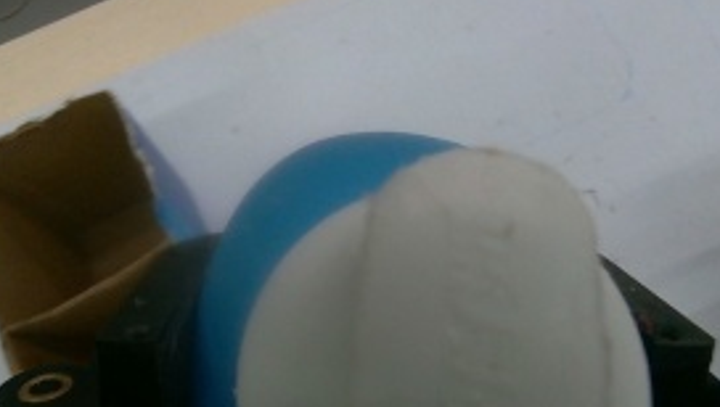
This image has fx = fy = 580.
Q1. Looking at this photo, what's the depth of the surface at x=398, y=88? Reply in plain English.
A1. 49.1 cm or so.

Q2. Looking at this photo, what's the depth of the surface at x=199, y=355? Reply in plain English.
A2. 7.7 cm or so.

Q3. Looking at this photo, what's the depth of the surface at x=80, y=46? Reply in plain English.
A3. 50.7 cm or so.

